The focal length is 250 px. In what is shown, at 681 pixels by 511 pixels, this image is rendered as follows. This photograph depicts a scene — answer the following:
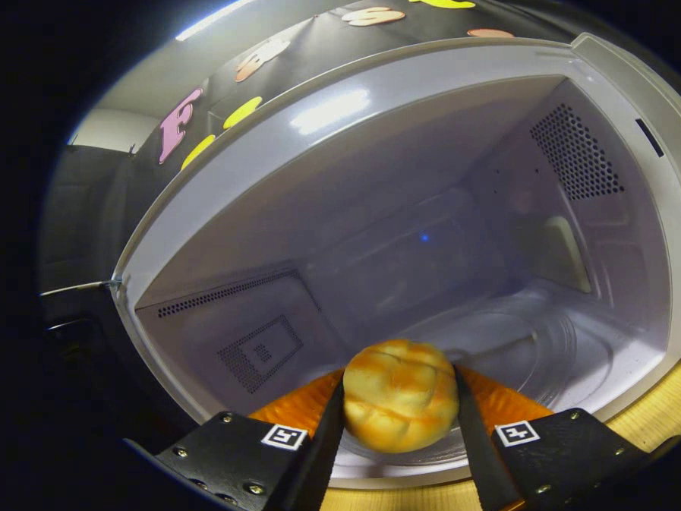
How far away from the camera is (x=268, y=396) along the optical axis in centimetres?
18.0

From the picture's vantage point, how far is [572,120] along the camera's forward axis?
0.059 meters

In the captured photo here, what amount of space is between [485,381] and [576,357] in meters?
0.083

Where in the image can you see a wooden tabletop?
(676, 405)

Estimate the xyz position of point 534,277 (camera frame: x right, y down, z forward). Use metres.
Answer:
(0.196, 0.024, 0.197)

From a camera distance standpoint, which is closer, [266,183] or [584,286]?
[266,183]

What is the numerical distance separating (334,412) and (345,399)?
1.5cm

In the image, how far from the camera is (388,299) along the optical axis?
1.033ft

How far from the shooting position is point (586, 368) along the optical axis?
79 millimetres

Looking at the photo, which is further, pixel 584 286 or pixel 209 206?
pixel 584 286

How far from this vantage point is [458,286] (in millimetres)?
288

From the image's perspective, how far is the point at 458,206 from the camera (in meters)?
0.279

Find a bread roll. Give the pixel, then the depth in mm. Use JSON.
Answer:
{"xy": [400, 395], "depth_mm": 92}

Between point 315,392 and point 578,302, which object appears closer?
point 315,392

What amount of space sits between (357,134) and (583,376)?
19.1 centimetres

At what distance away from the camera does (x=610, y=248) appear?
7.6 centimetres

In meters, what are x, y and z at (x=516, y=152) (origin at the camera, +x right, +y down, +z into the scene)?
(0.118, -0.089, 0.130)

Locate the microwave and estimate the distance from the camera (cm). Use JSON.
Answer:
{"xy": [334, 117], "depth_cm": 7.1}

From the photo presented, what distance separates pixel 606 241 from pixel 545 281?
0.381 ft

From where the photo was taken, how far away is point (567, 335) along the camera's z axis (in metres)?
0.118

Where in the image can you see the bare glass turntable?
(516,335)
